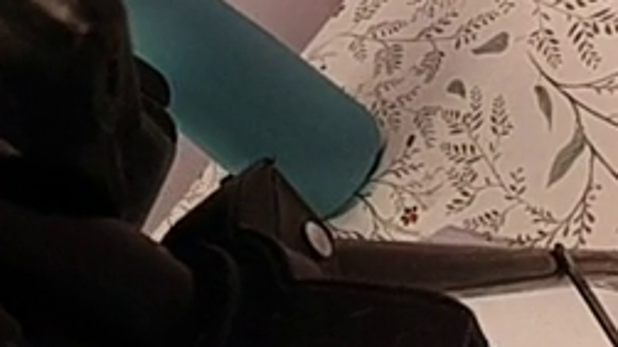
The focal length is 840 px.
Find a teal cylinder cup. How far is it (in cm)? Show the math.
Location: (252, 104)
Endpoints: (191, 138), (268, 36)
Apparent size = √((268 − 191)² + (138 − 36)²) = 128 px
Physical size ≈ 8.3 cm
Depth = focal length × physical size / apparent size = 840 × 8.3 / 128 = 54.5 cm
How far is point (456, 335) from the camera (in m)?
0.084
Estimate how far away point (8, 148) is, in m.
0.082
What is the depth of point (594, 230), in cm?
40.9
